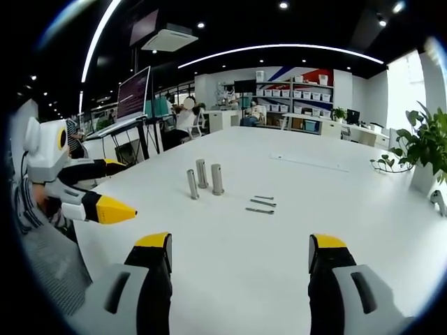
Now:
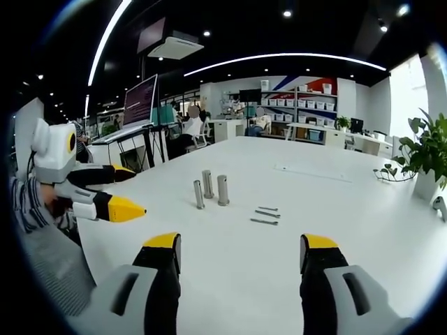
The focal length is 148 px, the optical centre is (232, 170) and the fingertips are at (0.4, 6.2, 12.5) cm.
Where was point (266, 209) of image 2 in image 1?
[262, 198]
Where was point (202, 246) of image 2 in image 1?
[196, 238]
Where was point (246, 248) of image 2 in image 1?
[241, 238]
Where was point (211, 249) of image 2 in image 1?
[206, 241]
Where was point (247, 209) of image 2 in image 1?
[242, 198]
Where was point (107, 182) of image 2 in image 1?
[100, 176]
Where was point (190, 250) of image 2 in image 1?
[184, 243]
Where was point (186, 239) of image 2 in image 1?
[181, 231]
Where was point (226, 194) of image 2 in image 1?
[221, 183]
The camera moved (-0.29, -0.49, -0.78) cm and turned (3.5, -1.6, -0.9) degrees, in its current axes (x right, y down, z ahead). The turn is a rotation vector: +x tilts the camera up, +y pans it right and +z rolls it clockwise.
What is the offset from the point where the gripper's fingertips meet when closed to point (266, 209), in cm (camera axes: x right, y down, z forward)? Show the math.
In image 1: (262, 198)
Lens distortion: small
Without the rotation = (262, 198) rotated by (-3.5, 1.6, 0.9) degrees = (266, 208)
Disparity in y = 208 - 209 = -1 px, too small to triangulate
Depth by eye ≈ 29.5 cm
Right of the camera ≈ 7.1 cm
Down from the camera ≈ 8.1 cm
Offset = (right, down, depth) - fingertips = (7.1, 8.1, 29.5) - (0.4, 6.2, 12.5) = (6.7, 1.9, 17.0) cm
Between the fingers? no
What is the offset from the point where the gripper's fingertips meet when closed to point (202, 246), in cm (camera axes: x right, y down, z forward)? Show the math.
In image 1: (196, 238)
Lens distortion: too large to triangulate
Depth by eye ≈ 20.7 cm
Right of the camera ≈ -4.8 cm
Down from the camera ≈ 12.0 cm
Offset = (right, down, depth) - fingertips = (-4.8, 12.0, 20.7) - (0.4, 6.2, 12.5) = (-5.2, 5.8, 8.2) cm
Between the fingers? no
